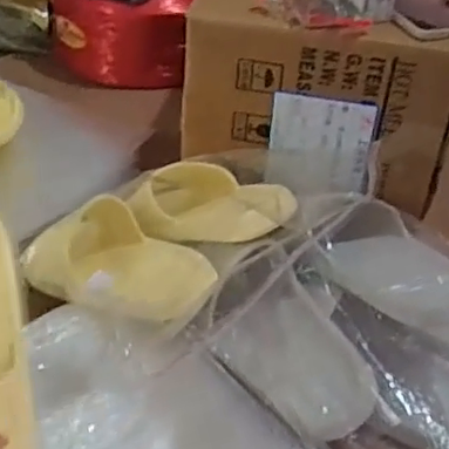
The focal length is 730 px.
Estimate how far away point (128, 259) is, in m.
0.644
